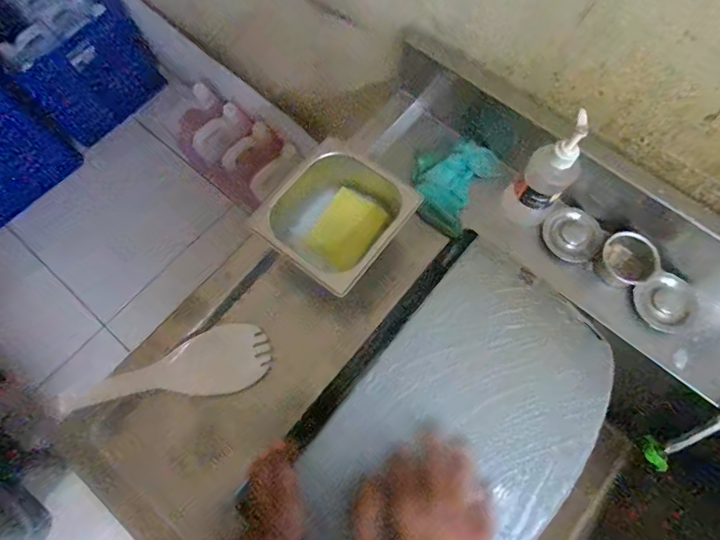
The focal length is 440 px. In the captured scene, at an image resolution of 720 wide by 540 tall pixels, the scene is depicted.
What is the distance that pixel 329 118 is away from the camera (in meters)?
0.653

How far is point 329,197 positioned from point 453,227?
0.623 ft

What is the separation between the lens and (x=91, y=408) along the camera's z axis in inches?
21.80

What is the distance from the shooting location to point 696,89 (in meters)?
0.478

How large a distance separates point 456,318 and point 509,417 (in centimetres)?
10.4

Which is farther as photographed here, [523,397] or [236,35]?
[236,35]

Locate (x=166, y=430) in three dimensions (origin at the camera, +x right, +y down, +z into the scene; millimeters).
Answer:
(-249, 207, 566)

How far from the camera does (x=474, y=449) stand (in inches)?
15.73

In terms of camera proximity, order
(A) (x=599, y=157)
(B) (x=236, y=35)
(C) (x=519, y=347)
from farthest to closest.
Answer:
1. (A) (x=599, y=157)
2. (B) (x=236, y=35)
3. (C) (x=519, y=347)

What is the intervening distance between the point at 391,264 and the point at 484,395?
0.876 ft

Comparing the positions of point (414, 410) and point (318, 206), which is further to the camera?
point (318, 206)

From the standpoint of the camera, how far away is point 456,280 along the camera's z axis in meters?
0.462

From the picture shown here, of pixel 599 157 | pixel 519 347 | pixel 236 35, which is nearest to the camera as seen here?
pixel 519 347

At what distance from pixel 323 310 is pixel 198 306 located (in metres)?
0.177

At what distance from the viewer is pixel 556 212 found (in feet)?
2.112

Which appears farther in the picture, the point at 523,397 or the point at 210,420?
the point at 210,420

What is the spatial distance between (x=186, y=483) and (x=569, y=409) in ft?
1.501

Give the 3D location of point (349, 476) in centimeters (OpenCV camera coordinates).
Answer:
(-1.0, 19.9, 42.2)

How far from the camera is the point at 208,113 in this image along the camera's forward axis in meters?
0.491

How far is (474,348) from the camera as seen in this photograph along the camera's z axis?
16.96 inches

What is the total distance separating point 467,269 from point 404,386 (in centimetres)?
14.5

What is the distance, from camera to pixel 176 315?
61.2 centimetres

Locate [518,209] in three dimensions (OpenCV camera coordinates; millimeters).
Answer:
(239, -91, 652)
